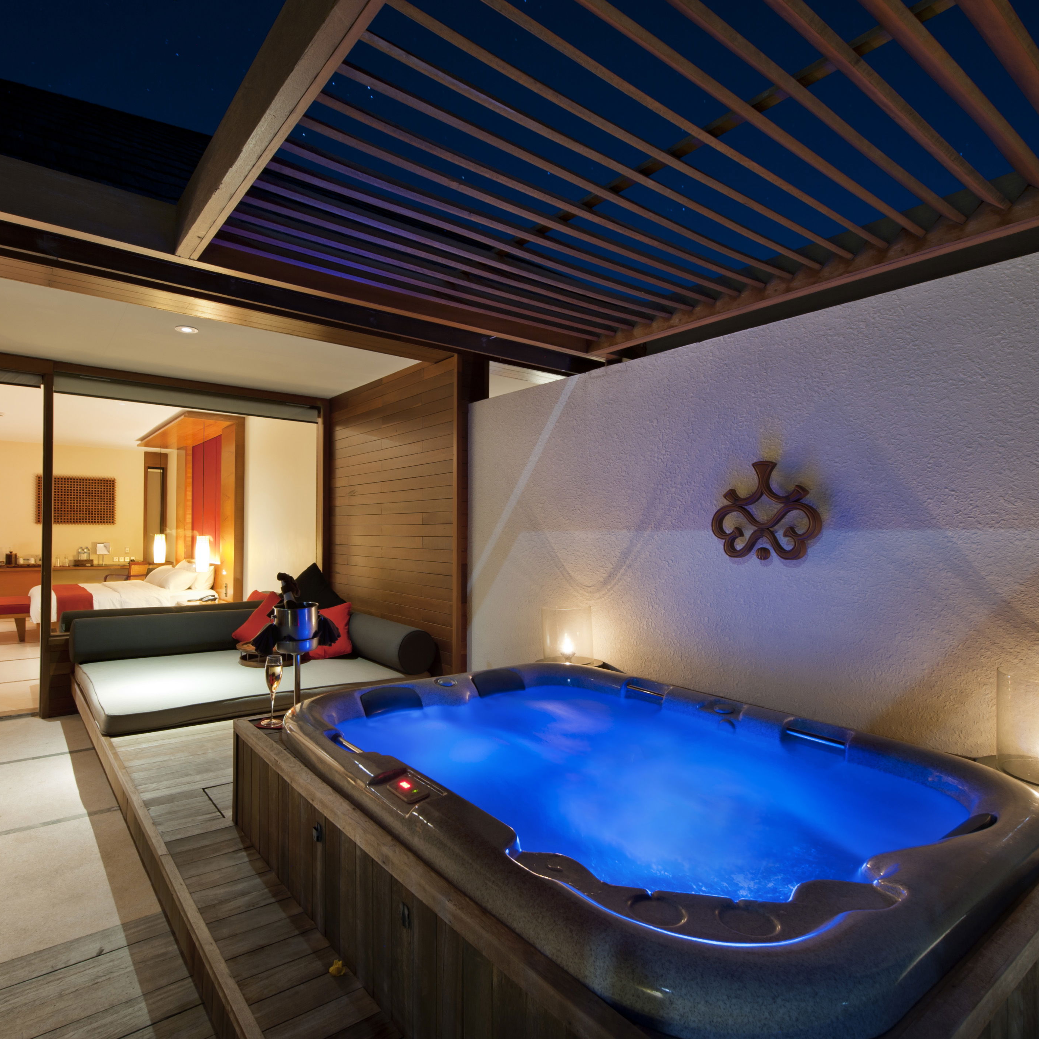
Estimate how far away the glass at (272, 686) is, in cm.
220.8
